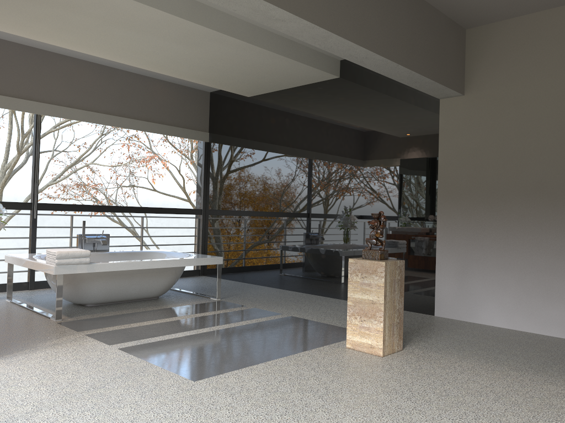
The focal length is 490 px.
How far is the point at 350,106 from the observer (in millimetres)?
6045

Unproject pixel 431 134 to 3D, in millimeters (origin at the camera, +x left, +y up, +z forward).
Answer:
(-1606, 779, 5285)

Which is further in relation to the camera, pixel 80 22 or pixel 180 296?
pixel 180 296

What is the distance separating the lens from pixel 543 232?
177 inches

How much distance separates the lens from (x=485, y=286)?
4.83m

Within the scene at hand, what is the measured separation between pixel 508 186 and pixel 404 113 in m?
1.43

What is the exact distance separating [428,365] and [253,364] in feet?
3.98

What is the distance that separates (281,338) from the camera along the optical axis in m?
4.04

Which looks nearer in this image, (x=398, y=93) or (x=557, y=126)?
(x=557, y=126)

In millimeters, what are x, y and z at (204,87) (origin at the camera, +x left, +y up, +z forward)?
(1228, 1880, 7695)

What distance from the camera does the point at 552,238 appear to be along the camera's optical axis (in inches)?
175

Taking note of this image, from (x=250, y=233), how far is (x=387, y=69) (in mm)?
3632

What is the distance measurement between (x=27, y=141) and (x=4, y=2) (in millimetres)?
16380

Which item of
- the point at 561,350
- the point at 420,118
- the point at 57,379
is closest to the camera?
the point at 57,379

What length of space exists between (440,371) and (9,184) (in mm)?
6517

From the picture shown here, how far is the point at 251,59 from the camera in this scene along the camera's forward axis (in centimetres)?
557

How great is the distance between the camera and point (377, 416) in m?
2.50

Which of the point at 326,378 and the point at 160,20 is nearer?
the point at 326,378

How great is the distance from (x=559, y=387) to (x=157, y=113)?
610 centimetres

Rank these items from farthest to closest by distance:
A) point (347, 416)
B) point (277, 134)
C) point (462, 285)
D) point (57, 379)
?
point (277, 134)
point (462, 285)
point (57, 379)
point (347, 416)

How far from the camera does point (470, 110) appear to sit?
4.99 metres

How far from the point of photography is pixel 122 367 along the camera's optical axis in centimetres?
316

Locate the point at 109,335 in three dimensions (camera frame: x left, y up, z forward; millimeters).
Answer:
(1407, -1047, 3979)
